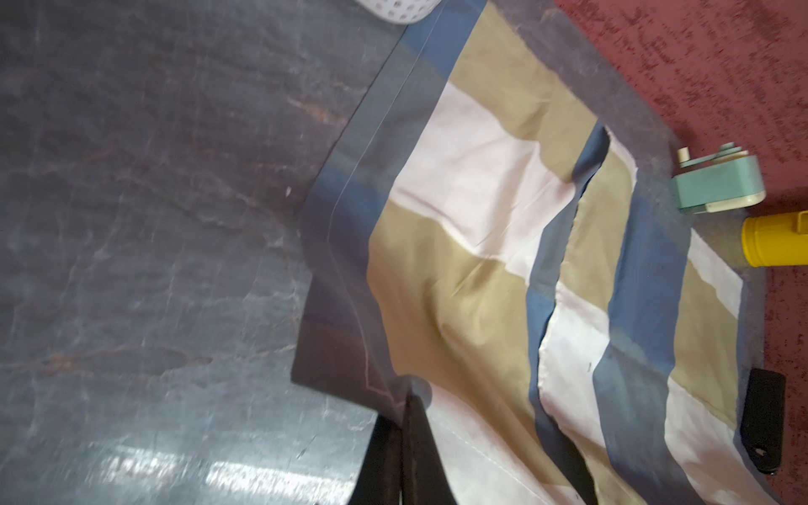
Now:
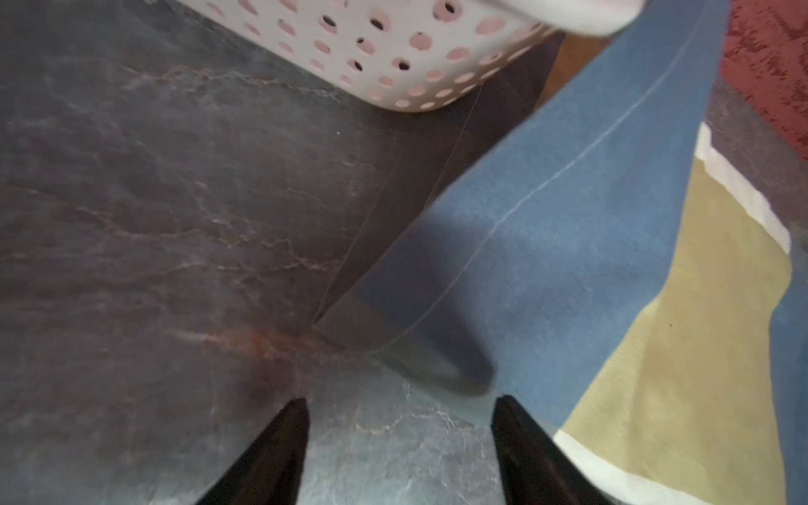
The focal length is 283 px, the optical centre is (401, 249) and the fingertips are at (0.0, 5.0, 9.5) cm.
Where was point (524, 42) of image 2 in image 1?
out of view
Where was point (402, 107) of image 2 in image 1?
[397, 20]
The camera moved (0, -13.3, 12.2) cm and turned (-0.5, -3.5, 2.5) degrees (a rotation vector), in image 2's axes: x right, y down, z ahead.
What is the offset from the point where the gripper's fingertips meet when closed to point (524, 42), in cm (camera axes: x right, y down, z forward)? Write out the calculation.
Same point in image 1: out of view, so can't triangulate
Depth by eye ~ 7.7 cm
Right of the camera ~ 3.3 cm
Down from the camera ~ -5.3 cm
From the fingertips = (right, down, depth) - fingertips = (3.3, -5.3, 7.7) - (0.0, 5.0, 9.5) = (3.3, -10.3, -1.8) cm
Is that point where the fingertips would close? no
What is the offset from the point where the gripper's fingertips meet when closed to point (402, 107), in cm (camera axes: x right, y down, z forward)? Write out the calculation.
Same point in image 1: (397, 20)
Lens distortion: small, but non-square pixels can throw off triangulation
Depth by eye ~ 12.0 cm
Right of the camera ~ 0.1 cm
Down from the camera ~ -5.6 cm
From the fingertips = (right, down, depth) - fingertips = (0.1, -5.6, 12.0) - (0.0, 5.0, 9.5) = (0.1, -10.6, 2.5) cm
Is that point where the fingertips would close? no
